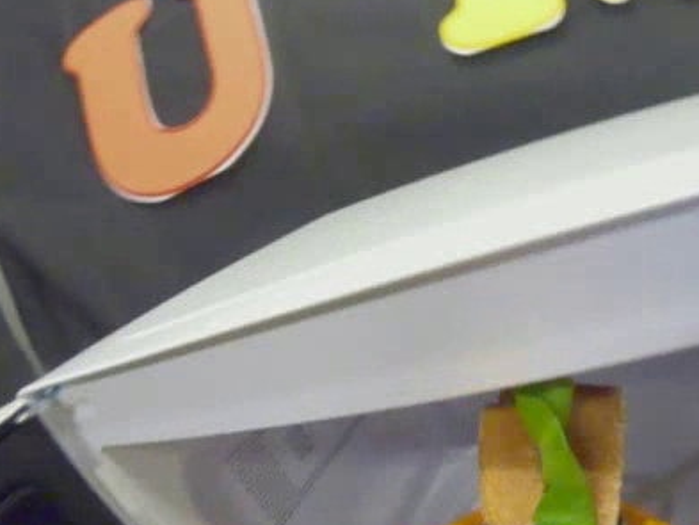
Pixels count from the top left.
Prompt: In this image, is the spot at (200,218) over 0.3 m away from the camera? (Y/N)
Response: Y

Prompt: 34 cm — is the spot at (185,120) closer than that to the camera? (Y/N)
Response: N

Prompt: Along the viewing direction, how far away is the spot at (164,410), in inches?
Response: Approximately 5.6 in.

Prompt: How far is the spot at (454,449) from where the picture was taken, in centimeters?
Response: Somewhere near 37.7 cm.

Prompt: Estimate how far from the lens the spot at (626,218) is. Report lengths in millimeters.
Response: The camera is 78 mm from the spot at (626,218).

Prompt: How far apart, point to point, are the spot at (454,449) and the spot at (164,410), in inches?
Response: About 11.2 in, straight-line.

